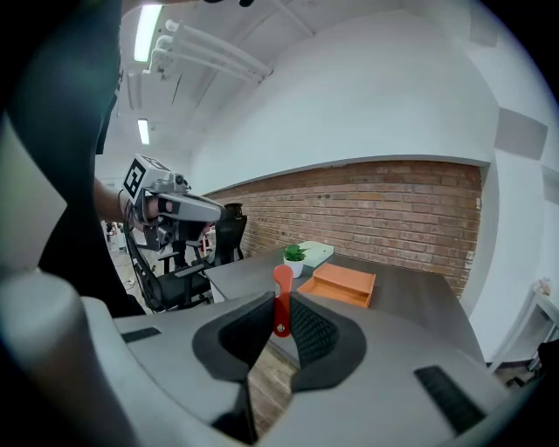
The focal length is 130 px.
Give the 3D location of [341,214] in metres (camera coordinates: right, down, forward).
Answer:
(0.467, -0.075, 0.958)

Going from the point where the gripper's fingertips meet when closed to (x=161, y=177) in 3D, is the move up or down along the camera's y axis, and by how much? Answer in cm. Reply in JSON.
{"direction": "up", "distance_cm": 14.0}

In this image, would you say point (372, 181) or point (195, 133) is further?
point (195, 133)

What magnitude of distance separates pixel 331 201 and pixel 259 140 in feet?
3.44

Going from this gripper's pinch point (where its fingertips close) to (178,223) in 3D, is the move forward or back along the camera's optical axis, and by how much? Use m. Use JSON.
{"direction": "forward", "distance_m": 0.118}

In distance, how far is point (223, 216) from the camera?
20.5cm

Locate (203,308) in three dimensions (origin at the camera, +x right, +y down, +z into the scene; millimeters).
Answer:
(-49, 54, 68)

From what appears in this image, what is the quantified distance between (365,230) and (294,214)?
0.64 metres

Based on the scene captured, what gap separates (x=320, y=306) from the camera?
0.255 ft

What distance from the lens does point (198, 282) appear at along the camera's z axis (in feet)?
3.44

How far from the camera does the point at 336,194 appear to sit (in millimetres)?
968

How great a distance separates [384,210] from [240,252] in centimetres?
160.0

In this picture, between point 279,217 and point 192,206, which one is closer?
point 192,206

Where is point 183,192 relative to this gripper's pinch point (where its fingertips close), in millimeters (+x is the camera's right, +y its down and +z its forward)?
(-187, -117, 122)

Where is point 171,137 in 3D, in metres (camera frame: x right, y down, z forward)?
(-3.200, -2.558, 2.816)

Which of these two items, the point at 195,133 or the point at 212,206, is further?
the point at 195,133

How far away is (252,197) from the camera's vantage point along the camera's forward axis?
1.71m

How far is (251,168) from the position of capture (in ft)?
4.84

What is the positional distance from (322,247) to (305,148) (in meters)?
0.79

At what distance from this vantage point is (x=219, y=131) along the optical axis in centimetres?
210.2

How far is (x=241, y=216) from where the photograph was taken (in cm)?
146.7

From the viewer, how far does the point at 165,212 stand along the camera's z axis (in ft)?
0.61

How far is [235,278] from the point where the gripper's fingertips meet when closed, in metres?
0.63

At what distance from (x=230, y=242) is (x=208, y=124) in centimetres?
325.0

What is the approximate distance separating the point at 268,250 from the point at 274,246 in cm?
12.4

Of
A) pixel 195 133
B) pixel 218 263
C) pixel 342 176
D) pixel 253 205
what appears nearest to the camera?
pixel 342 176

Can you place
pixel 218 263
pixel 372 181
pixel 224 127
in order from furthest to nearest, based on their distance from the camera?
pixel 224 127 → pixel 218 263 → pixel 372 181
